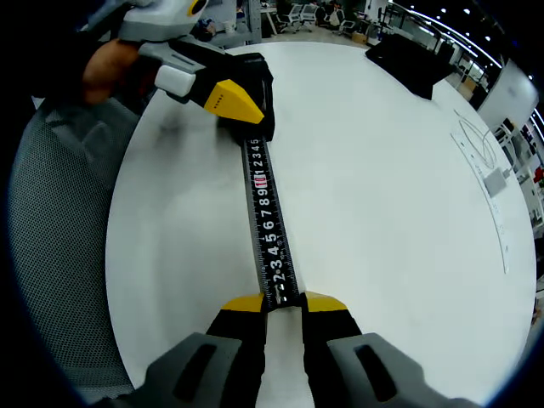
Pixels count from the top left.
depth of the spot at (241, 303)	0.089 m
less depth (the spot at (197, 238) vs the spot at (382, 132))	the spot at (197, 238)
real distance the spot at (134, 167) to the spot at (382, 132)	0.336 m
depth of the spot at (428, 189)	0.164 m
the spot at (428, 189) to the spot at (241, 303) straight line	0.230 m
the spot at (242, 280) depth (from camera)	0.131 m
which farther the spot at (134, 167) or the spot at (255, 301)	the spot at (134, 167)
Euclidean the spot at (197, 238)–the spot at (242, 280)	0.054 m
